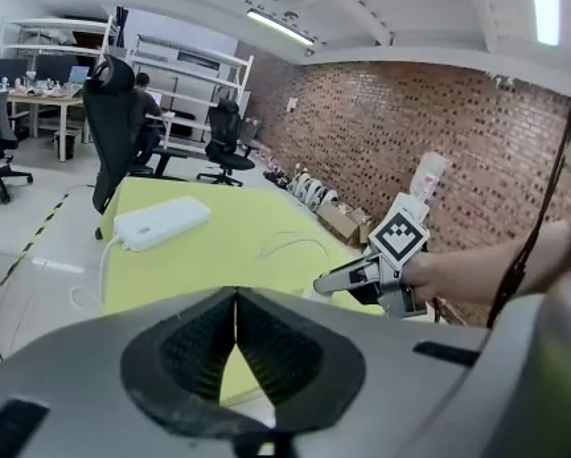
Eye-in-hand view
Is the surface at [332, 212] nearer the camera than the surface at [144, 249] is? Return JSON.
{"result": false}

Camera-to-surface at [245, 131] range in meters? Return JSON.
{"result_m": 5.15}

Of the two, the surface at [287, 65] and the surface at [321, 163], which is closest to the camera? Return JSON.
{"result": "surface at [321, 163]"}

